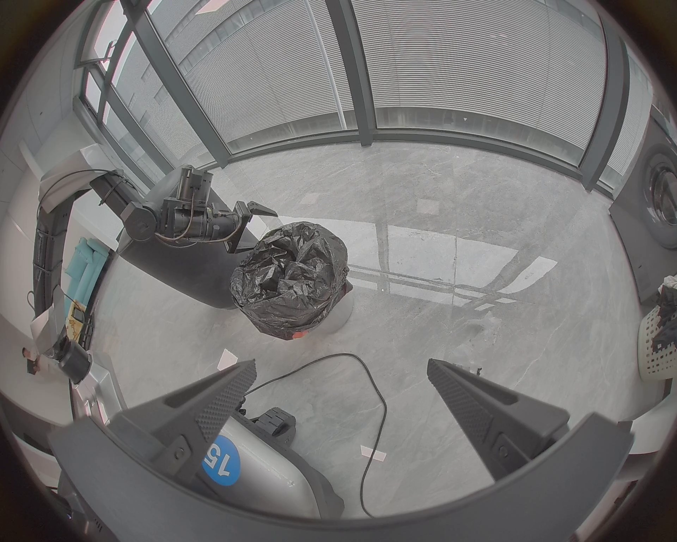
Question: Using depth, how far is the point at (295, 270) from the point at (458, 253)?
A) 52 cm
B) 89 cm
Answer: A) 52 cm

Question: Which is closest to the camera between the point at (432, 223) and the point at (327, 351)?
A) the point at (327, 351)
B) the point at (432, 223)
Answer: A) the point at (327, 351)

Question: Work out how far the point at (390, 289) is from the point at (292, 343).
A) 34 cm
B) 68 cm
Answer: A) 34 cm

